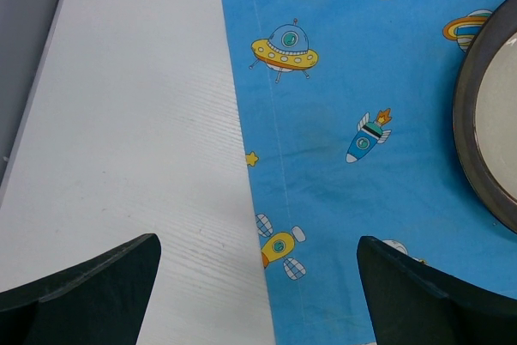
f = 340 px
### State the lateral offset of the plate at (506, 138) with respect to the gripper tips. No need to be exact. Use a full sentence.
The lateral move that lines the hand up with the plate at (506, 138) is 21 cm right.

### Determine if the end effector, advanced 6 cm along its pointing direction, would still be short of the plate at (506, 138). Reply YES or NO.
YES

